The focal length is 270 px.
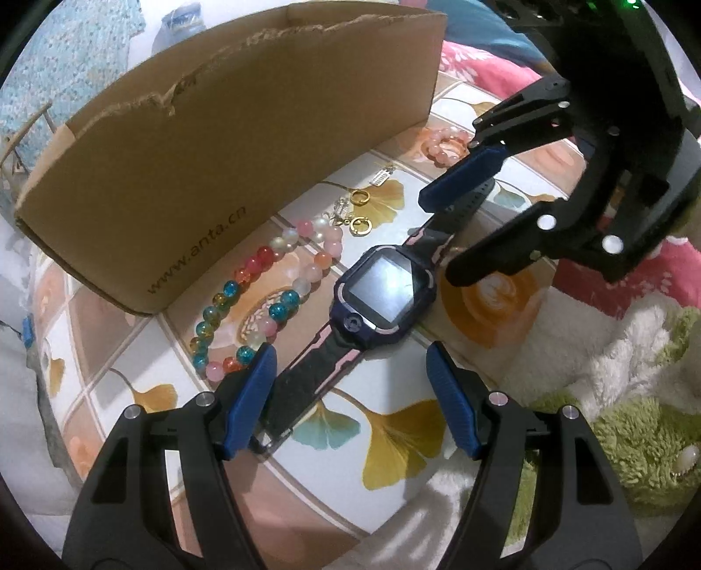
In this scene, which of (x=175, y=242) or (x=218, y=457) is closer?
(x=218, y=457)

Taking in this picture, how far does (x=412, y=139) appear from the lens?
20.5 cm

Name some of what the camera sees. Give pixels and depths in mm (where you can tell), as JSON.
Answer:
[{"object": "pink bead bracelet", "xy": [438, 145]}, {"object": "dark blue smartwatch", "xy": [381, 294], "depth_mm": 128}, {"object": "open cardboard box", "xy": [263, 132], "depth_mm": 109}, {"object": "crystal charm", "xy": [381, 178], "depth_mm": 184}, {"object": "multicoloured bead bracelet", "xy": [265, 254]}, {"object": "table cover", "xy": [394, 439], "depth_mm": 111}]

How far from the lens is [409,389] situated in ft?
0.41

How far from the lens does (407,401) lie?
4.75 inches

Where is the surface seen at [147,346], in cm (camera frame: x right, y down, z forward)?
(-13.3, 4.3, 13.4)

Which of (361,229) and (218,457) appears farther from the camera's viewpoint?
(361,229)

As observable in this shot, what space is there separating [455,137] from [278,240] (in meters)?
0.18

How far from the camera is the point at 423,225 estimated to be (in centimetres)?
15.7

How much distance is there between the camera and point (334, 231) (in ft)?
0.54

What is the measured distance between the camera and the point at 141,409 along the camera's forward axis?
6.2 centimetres

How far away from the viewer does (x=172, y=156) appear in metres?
0.08

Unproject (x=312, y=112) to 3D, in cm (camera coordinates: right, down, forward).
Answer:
(-2.1, -8.7, 11.9)

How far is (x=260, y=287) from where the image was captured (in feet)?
0.50

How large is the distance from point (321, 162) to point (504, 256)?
0.12 metres

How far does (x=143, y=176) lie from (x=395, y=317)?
12.5 cm

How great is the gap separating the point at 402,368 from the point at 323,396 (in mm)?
42
